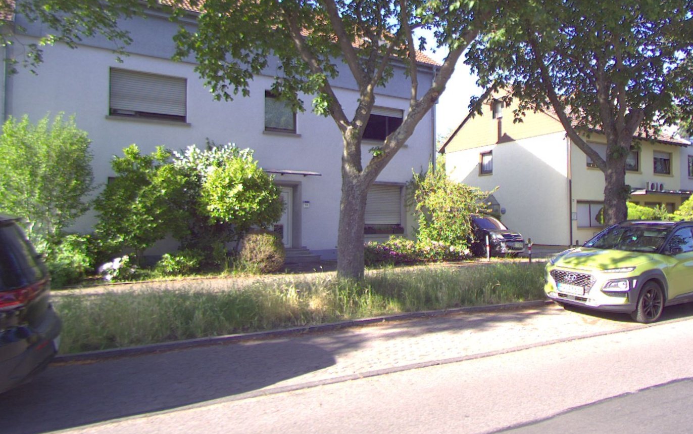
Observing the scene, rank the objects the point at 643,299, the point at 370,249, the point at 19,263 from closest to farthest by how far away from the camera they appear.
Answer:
the point at 19,263, the point at 643,299, the point at 370,249

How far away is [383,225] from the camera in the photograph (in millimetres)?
18683

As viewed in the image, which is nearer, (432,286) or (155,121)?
(432,286)

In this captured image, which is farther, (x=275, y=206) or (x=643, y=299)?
(x=275, y=206)

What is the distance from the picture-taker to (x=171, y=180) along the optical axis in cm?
1349

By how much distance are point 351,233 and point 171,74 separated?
9686mm

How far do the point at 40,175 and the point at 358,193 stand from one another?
7.60 m

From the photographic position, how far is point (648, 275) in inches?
301

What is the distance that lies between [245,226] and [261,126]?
339 centimetres

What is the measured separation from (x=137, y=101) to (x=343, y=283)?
32.3 ft

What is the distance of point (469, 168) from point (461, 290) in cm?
2211

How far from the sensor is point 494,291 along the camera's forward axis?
9.20 metres

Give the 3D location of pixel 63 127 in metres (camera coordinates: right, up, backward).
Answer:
(-6.46, 1.98, -11.90)

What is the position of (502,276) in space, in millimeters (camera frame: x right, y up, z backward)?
(3196, -1174, -10003)

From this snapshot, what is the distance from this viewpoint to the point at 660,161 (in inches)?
1173

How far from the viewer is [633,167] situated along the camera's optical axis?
89.5 feet

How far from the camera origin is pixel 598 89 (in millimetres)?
12100

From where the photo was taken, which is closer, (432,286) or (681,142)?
(432,286)

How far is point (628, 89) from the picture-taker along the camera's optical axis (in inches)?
538

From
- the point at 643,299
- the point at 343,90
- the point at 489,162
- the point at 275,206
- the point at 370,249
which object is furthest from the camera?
the point at 489,162

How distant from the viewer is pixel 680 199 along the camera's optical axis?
1031 inches

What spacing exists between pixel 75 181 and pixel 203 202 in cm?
283

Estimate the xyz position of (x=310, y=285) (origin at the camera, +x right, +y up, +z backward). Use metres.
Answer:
(-0.54, -1.02, -7.79)
